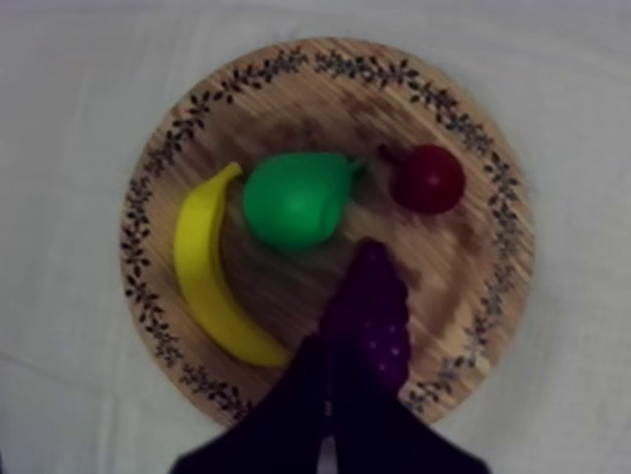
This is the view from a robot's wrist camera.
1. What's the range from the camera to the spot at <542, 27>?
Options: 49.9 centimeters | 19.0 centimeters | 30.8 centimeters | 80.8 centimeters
30.8 centimeters
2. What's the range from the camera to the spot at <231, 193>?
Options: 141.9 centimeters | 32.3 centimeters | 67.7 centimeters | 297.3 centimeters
32.3 centimeters
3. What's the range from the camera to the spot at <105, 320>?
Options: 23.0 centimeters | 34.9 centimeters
34.9 centimeters
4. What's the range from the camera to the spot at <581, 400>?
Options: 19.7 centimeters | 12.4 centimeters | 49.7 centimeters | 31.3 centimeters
31.3 centimeters
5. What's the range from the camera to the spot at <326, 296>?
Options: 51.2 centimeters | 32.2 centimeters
32.2 centimeters
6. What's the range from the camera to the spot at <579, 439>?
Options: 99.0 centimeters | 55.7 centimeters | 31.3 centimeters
31.3 centimeters
